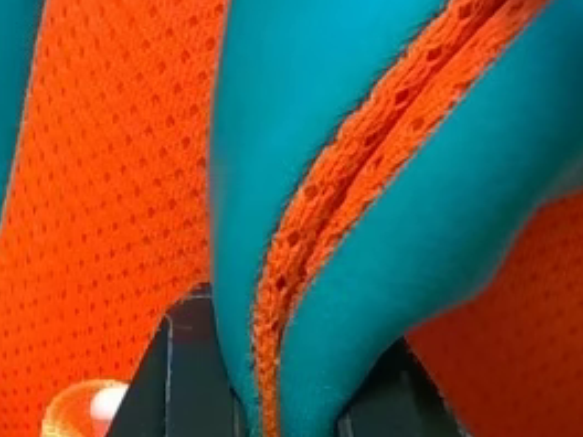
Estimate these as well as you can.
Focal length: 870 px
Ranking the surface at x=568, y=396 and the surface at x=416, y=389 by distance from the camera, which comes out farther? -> the surface at x=568, y=396
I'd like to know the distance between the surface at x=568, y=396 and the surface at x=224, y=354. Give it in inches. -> 2.4 in
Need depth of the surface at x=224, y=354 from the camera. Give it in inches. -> 3.8 in
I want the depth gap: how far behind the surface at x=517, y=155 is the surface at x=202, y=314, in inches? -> 1.2 in
